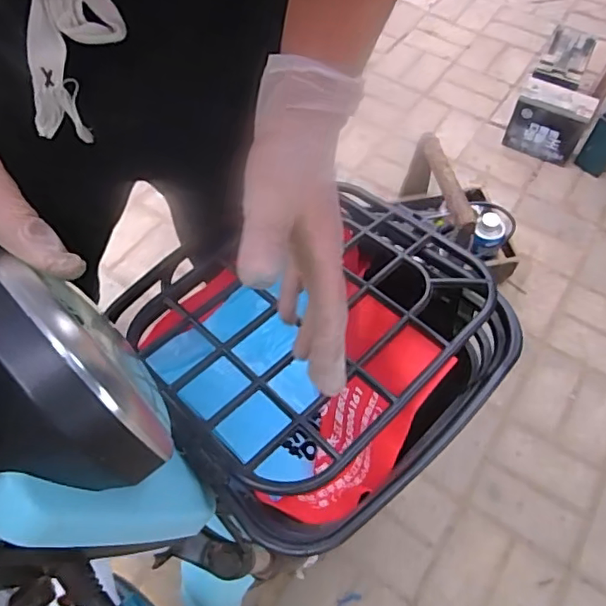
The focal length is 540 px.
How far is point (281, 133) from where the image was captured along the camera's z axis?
0.313 metres

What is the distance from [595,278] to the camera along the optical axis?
125.3cm

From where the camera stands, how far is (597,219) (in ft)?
4.322

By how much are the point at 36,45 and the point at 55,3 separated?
1.35 inches

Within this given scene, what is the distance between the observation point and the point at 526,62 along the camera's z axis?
5.393 ft

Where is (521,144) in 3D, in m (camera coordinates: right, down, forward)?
(0.569, -0.415, 1.420)

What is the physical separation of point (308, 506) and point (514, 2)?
1.912 metres

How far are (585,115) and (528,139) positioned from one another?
13.8 centimetres

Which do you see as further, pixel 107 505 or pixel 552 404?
pixel 552 404

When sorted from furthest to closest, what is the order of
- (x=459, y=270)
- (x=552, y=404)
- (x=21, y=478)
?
(x=552, y=404) → (x=459, y=270) → (x=21, y=478)

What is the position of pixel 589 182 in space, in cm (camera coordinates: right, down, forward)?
(72.6, -30.6, 137.8)

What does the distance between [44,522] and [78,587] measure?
95 millimetres

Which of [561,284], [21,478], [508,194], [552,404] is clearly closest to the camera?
[21,478]

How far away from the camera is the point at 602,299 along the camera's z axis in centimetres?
121.1

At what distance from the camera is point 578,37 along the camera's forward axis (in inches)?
55.74

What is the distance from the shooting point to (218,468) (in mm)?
400

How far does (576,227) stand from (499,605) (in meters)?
0.861

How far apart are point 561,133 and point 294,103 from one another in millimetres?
1258

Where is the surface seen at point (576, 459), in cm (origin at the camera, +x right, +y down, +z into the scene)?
(51.7, 29.5, 102.5)

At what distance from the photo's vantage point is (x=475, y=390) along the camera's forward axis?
0.439m

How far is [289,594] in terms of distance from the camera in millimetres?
893

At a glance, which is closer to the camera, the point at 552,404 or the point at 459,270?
the point at 459,270
